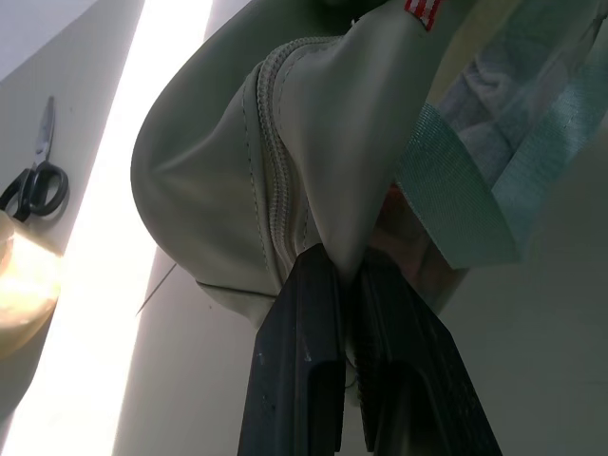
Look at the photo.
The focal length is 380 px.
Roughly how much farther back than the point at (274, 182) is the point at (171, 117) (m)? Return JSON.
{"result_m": 0.021}
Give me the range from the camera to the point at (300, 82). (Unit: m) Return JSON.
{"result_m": 0.087}
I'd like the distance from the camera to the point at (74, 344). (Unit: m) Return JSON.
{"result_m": 0.252}
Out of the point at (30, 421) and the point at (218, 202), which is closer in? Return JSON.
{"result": "point at (218, 202)"}
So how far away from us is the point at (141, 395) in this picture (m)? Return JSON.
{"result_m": 0.226}
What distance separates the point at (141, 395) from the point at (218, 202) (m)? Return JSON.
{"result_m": 0.174}
